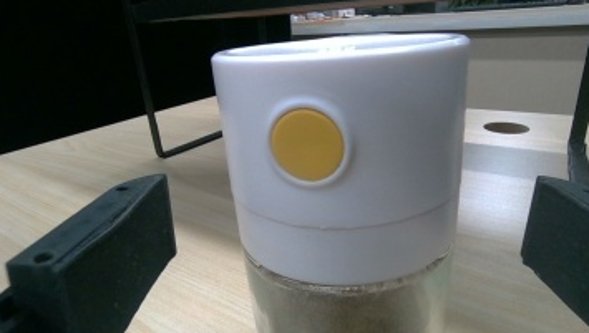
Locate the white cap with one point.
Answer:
[339,153]

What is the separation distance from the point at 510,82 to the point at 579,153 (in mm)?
1373

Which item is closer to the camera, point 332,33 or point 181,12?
point 181,12

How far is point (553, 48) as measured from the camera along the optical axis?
139.0cm

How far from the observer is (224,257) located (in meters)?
0.278

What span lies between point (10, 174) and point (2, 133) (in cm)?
72.0

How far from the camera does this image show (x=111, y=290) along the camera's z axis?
72 mm

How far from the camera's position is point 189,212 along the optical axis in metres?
0.351

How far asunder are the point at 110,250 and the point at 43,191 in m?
0.443

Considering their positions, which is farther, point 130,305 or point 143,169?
point 143,169

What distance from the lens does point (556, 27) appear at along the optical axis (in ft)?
4.457

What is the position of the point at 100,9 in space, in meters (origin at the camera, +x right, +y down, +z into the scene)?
(-0.617, -0.503, 1.167)

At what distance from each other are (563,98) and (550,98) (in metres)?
0.047

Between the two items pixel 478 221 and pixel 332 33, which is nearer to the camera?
pixel 478 221

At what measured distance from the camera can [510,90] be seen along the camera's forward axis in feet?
5.050

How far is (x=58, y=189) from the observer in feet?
1.419

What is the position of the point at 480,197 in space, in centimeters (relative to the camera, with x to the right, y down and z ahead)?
(17.3, 2.9, 32.7)

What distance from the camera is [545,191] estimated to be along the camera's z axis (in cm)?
8.0
